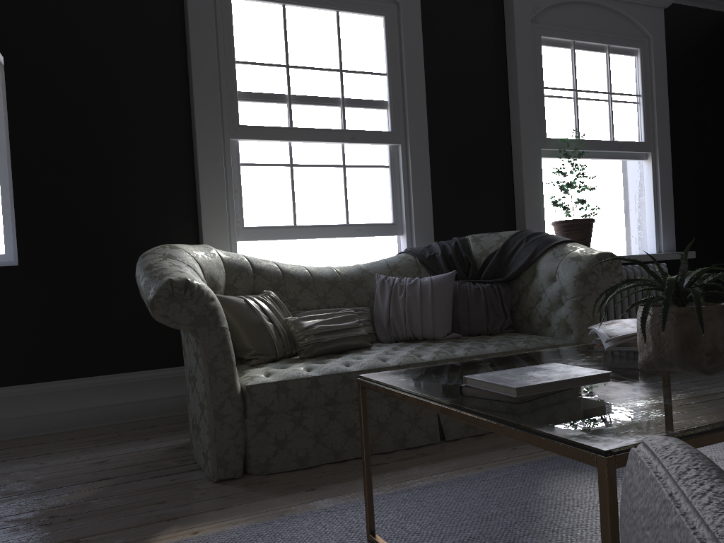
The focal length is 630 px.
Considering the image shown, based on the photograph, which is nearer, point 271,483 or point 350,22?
point 271,483

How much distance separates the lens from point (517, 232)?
14.3 ft

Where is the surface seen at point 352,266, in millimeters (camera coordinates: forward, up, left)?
(4334, 118, 66)

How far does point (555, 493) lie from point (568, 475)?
8.7 inches

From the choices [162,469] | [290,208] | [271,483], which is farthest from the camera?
[290,208]

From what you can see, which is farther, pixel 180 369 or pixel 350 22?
pixel 350 22

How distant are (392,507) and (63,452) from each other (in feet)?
6.99

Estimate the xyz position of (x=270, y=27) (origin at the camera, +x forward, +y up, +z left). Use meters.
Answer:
(4.57, 1.87, 0.67)

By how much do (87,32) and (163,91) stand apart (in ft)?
1.92

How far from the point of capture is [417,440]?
10.5 feet

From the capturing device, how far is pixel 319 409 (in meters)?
3.05

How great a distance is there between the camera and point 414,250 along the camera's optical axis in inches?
177

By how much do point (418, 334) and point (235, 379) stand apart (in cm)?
140

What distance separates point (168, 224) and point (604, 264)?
2.87 metres

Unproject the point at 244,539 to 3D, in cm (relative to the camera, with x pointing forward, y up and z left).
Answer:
(218, -89, 41)

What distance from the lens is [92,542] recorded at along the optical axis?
2253mm

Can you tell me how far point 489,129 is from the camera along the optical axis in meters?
5.47

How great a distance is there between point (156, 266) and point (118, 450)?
3.90ft

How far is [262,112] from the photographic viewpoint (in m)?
4.54

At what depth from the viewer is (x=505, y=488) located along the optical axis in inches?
99.4

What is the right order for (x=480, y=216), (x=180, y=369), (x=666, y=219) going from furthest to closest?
(x=666, y=219) → (x=480, y=216) → (x=180, y=369)

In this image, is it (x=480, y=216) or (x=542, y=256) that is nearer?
(x=542, y=256)

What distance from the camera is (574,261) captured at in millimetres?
3827
